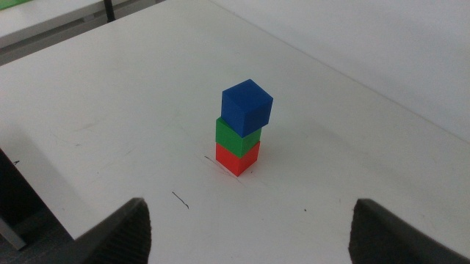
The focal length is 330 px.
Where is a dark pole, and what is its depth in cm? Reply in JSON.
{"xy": [110, 18], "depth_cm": 89.2}
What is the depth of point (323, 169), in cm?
55.5
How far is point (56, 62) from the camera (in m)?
0.694
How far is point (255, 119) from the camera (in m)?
0.449
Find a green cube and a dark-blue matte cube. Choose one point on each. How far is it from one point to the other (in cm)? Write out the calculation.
Green cube: at (239, 144), depth ≈ 47.5 cm
Dark-blue matte cube: at (247, 102), depth ≈ 43.7 cm
Offset in the image plane ≈ 5.7 cm
Depth offset = 47.5 - 43.7 = 3.8 cm
Total distance = √(offset in the image plane² + depth offset²) = √(5.7² + 3.8²) = 6.9 cm
